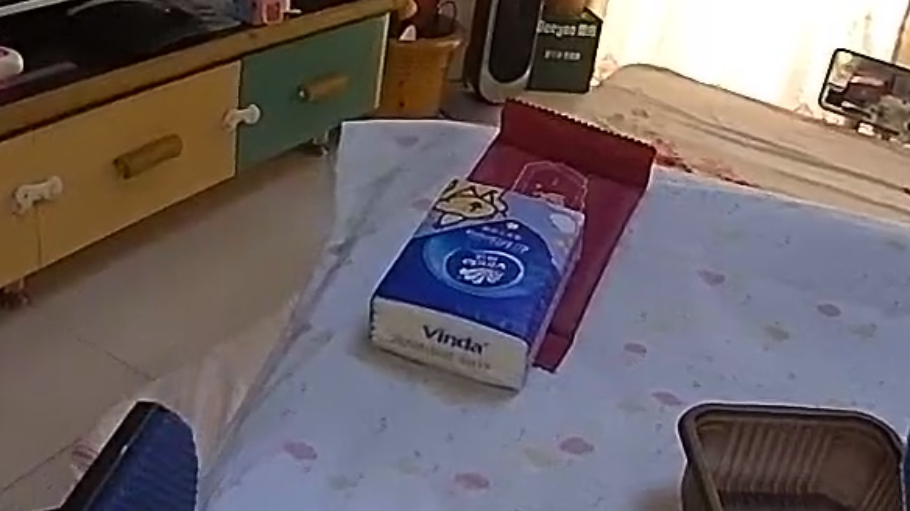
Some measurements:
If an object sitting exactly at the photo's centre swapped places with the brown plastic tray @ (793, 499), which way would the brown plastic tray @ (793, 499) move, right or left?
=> Left.
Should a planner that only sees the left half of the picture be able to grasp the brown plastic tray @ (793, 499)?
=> No.
